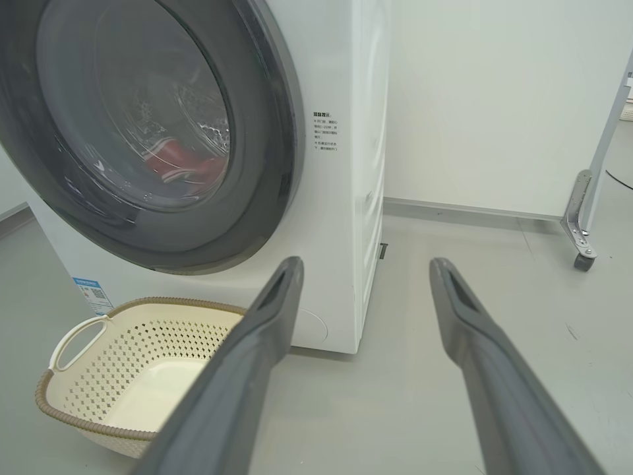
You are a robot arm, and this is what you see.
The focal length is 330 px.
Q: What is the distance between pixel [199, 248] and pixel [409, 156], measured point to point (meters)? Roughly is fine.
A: Approx. 0.68 meters.
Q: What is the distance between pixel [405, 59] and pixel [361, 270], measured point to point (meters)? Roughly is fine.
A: Approx. 0.59 meters.
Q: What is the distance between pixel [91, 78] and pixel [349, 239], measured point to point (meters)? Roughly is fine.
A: Approx. 0.43 meters.
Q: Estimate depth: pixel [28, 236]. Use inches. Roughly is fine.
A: Approx. 44 inches.
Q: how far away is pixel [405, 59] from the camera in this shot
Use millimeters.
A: Approx. 819 millimeters.
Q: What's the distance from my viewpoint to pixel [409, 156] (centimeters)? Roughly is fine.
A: Approx. 94 centimeters.
